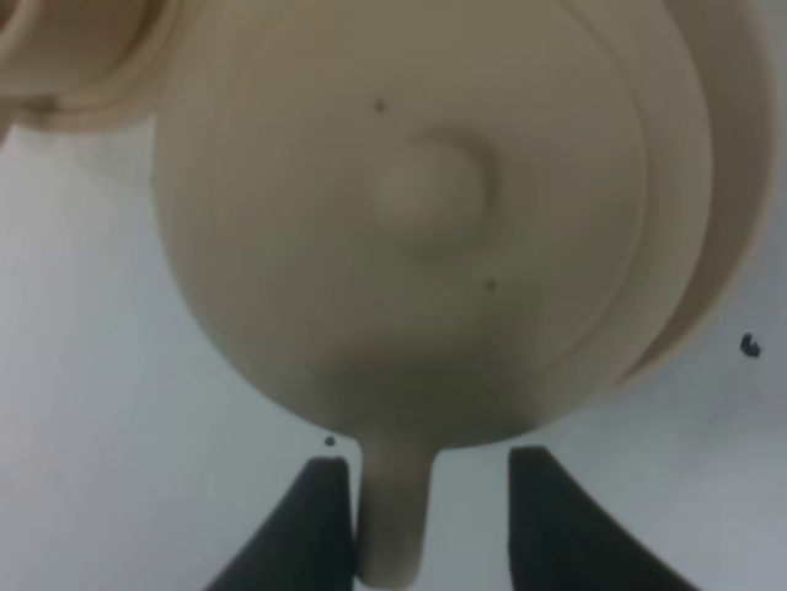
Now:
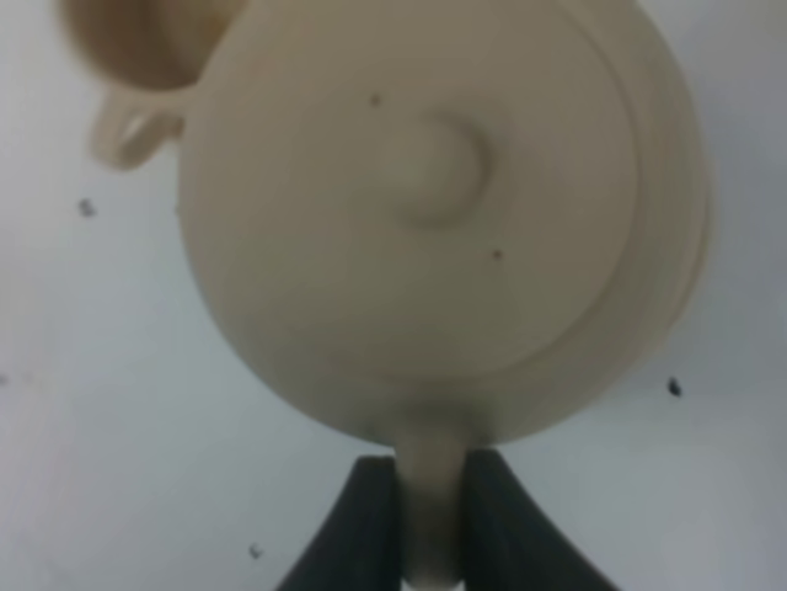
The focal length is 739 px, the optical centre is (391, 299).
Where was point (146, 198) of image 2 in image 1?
[17, 209]
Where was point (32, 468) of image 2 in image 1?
out of view
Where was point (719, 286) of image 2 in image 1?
out of view
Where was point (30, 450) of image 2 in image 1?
out of view
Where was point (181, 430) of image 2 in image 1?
[124, 492]
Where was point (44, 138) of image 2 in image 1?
out of view
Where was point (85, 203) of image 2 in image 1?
out of view
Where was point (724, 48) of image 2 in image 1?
out of view
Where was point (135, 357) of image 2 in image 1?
[50, 412]
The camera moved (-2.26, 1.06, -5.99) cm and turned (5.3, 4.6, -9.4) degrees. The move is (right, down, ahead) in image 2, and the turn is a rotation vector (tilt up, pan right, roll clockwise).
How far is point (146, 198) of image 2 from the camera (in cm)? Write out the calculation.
Match in image 1: (17, 209)
Lens distortion: small
Without the rotation = (17, 209) rotated by (-5.3, -4.6, 9.4) degrees = (-41, 208)
Parallax in x = -41 - 146 = -187 px
Pixels from centre = -41 - 391 = -432 px
Depth = (focal length * move right - pixels from centre * move ahead) / parallax = (739 * (-2.26) - (-432) * (-5.99)) / (-187) = (-1670.14 - 2587.68) / (-187) = -4257.82 / (-187) = 22.8 cm
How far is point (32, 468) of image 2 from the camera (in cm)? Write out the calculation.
Match in image 1: out of view, so can't triangulate
Depth by eye ≈ 24.1 cm
